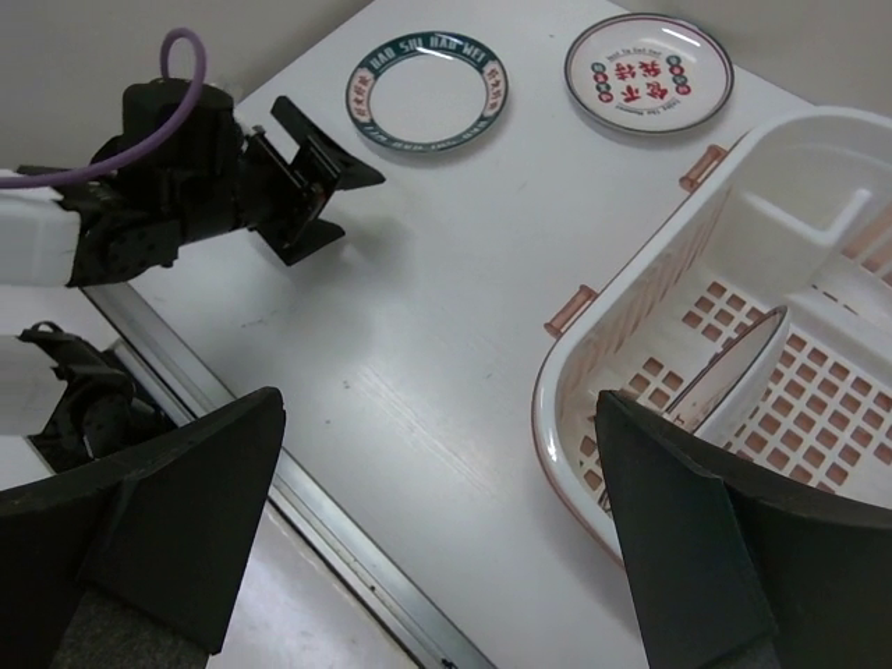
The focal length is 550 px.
Query: Which side would I find the dish rack located at 569,365 on relative to my fingers, left or right?
Result: right
Query: The dish rack located at 569,365 — how far ahead of the fingertips along the approach axis, in inches? Roughly is fine. Leave out the unit.
Result: 6
